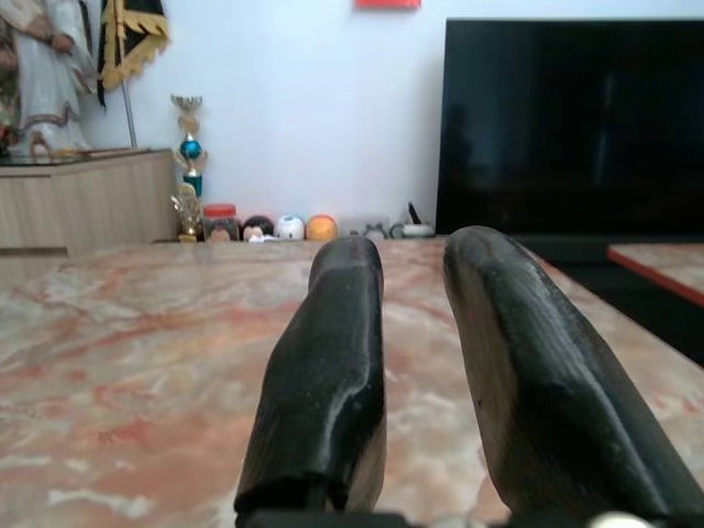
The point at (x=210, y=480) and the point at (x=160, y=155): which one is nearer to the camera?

The point at (x=210, y=480)

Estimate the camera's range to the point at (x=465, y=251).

3.4 in

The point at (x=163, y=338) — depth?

20.3 in

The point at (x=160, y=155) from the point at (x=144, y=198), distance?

6.8 in

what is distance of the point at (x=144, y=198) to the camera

48.4 in

